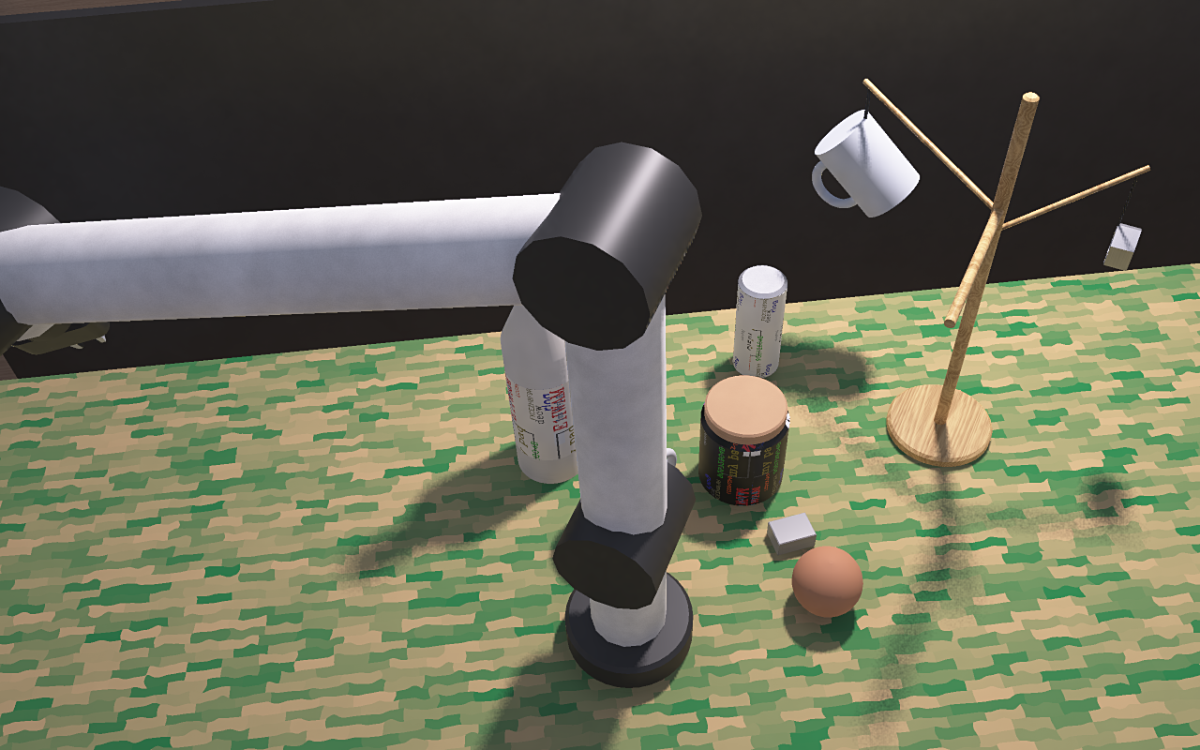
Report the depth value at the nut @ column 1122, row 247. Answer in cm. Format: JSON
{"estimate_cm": 101.9}

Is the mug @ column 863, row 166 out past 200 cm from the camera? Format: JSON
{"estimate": false}

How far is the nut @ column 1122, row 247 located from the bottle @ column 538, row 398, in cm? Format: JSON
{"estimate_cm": 56.1}

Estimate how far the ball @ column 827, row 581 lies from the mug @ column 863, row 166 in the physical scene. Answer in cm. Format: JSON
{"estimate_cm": 41.1}

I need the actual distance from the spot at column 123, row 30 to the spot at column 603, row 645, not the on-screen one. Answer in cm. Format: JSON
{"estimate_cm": 97.6}

